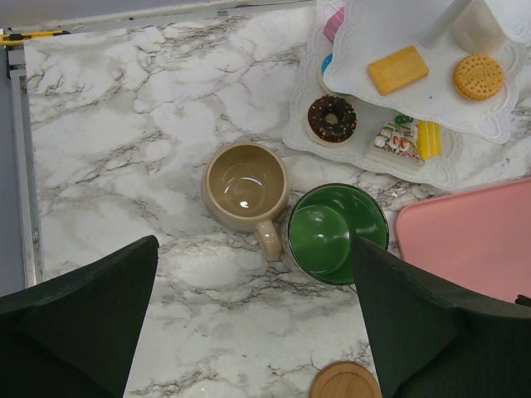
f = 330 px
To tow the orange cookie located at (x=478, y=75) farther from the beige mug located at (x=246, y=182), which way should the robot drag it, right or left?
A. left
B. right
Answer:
B
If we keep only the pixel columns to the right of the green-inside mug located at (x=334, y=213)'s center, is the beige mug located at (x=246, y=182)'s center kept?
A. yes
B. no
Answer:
B
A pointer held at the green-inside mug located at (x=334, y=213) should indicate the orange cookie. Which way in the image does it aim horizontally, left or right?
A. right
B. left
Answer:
A
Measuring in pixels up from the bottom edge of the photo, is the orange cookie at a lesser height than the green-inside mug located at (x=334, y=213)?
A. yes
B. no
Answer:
B
